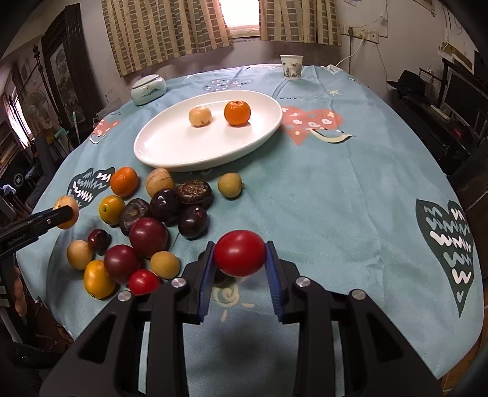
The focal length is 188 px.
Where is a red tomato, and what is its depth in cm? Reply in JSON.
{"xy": [239, 253], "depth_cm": 10.2}
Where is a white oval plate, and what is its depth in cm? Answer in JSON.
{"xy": [158, 153], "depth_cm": 28.6}
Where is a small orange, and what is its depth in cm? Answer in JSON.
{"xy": [237, 113], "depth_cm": 28.2}
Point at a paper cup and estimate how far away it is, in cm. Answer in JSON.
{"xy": [291, 67], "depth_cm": 44.8}
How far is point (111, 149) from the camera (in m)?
0.35
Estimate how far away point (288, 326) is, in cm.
11.6
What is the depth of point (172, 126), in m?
0.34
